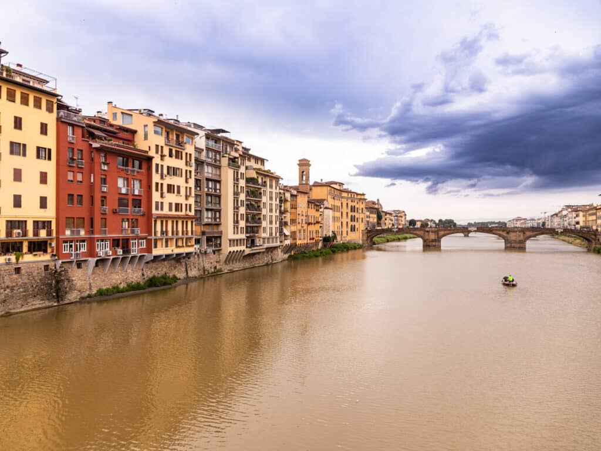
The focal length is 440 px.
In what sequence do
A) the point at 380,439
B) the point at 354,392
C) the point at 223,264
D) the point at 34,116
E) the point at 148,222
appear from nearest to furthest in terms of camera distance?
the point at 380,439
the point at 354,392
the point at 34,116
the point at 148,222
the point at 223,264

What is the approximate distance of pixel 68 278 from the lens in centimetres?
3238

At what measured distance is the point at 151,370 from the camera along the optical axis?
2080 cm

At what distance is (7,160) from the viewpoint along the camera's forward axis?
92.8 ft

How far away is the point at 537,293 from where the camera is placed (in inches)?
1678

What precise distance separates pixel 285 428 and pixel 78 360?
12.4 meters

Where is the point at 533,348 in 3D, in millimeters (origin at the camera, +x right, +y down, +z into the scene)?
(13241, 6979, 24750)

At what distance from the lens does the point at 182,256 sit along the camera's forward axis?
4478cm

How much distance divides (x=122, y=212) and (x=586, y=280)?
5088 cm

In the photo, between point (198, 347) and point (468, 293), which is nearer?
point (198, 347)

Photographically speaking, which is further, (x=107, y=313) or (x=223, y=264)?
(x=223, y=264)

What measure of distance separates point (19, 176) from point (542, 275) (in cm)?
5781

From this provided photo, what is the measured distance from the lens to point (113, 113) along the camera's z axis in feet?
131

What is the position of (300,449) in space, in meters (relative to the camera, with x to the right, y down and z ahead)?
(0.01, 7.38, 14.37)

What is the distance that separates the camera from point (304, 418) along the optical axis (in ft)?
53.8

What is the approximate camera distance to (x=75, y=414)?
16.5 meters

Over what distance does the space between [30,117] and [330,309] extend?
25.5m

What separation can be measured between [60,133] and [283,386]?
24872 millimetres

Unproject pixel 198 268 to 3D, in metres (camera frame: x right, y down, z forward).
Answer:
(-11.27, 4.75, 47.97)

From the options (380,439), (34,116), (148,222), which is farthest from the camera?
(148,222)

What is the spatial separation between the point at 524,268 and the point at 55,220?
6145 centimetres

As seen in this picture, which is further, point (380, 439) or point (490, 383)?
point (490, 383)

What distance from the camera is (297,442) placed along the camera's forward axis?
14773 millimetres
